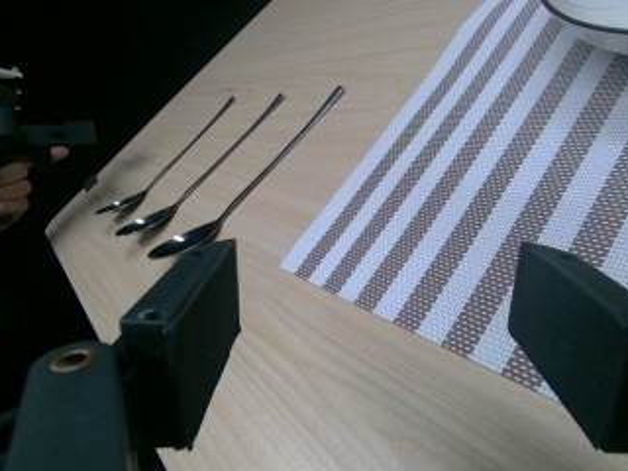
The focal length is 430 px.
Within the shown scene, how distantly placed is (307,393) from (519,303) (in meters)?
0.097

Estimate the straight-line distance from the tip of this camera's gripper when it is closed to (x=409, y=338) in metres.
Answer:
0.056

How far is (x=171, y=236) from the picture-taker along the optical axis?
0.333 m

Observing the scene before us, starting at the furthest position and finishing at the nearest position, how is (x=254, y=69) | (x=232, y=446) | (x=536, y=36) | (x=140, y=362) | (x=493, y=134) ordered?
(x=254, y=69) → (x=536, y=36) → (x=493, y=134) → (x=232, y=446) → (x=140, y=362)

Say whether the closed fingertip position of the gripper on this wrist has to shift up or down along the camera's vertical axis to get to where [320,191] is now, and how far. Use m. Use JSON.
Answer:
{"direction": "up", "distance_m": 0.032}

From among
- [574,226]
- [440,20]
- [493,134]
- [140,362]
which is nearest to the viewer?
[140,362]

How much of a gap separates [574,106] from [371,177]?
0.098m

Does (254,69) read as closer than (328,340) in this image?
No

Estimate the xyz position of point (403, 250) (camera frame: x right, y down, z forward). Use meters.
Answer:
(0.038, 0.006, 0.182)

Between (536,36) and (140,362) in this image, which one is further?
(536,36)

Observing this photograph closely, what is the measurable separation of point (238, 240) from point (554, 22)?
216 mm

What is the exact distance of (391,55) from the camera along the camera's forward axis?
311mm

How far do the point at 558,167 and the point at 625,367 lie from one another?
0.122m

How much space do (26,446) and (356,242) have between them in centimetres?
16.4

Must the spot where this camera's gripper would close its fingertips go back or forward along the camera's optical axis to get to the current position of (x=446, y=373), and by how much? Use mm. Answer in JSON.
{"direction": "forward", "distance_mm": 25}

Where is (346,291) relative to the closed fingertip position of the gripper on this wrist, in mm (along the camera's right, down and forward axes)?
(0, 18, 75)

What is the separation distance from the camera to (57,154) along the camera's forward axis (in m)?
0.493

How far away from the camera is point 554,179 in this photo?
0.522ft

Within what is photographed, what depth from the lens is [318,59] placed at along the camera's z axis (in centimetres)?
39.5

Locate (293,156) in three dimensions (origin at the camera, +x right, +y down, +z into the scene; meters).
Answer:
(-0.014, -0.055, 0.299)

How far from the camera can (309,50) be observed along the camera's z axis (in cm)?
42.9

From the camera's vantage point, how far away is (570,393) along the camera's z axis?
74 mm

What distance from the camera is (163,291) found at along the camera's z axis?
0.077 m

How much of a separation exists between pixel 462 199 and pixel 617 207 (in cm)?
5.8

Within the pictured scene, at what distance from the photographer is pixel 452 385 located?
5.24 inches

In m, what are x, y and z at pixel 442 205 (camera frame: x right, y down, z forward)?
(0.057, -0.013, 0.186)

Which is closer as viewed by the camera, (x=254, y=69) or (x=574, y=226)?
(x=574, y=226)
